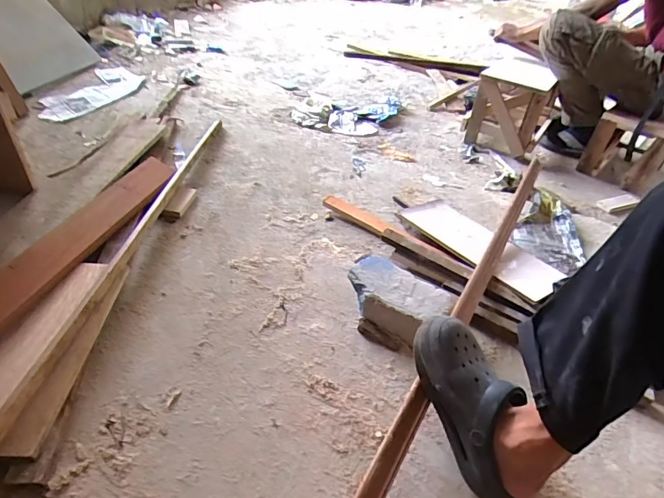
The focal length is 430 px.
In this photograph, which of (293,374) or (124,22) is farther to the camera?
(124,22)

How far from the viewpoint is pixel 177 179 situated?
1152 millimetres

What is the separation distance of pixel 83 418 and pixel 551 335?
699mm

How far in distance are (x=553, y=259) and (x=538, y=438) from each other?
2.078 ft

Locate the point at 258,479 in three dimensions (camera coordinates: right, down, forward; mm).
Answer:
(-106, 334, 629)

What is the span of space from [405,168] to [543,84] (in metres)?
0.814

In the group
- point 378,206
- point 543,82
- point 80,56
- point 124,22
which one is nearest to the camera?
point 378,206

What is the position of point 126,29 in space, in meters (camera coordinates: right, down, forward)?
(-0.961, -1.026, 2.026)

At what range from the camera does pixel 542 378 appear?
555mm

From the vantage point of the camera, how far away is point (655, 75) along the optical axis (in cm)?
135.2

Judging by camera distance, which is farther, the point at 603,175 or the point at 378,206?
the point at 603,175

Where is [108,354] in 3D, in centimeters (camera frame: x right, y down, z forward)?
(-39.1, 18.5, 75.8)

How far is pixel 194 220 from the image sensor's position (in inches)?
41.93

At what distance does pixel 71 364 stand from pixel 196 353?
0.194m

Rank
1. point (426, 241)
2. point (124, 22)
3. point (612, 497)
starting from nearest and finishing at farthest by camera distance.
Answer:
1. point (612, 497)
2. point (426, 241)
3. point (124, 22)

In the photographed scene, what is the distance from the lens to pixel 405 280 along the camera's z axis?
2.821ft

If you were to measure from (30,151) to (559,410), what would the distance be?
141.9 centimetres

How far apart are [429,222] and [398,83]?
122.6 cm

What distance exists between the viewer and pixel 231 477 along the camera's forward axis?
24.71 inches

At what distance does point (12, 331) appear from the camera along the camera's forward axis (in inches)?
28.78

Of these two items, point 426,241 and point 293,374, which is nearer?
point 293,374

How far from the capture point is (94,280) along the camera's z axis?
832 millimetres

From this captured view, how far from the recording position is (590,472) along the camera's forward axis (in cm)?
68.0
